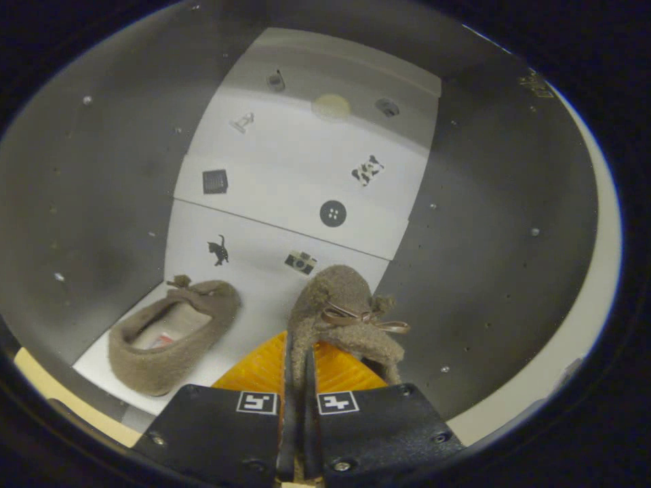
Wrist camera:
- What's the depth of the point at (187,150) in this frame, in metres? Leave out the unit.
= 0.245
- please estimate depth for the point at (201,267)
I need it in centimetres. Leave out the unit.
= 29.6
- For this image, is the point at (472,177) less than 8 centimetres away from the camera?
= no
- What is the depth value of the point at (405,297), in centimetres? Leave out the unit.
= 26.6
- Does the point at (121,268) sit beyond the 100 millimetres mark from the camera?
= yes
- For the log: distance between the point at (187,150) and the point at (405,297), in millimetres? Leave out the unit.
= 376
